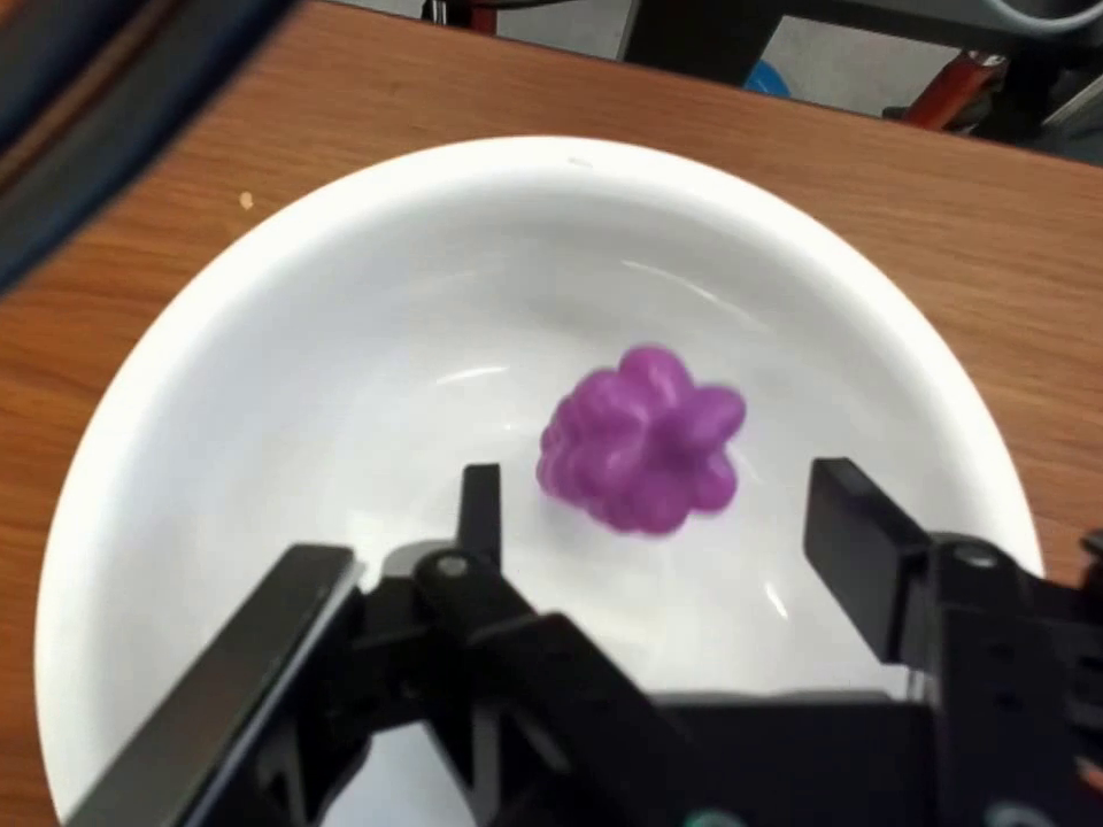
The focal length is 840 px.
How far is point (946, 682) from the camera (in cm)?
8.9
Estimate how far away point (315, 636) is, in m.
0.105
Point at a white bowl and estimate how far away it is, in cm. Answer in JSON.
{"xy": [373, 346], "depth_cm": 22.1}
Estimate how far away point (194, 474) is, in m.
0.204
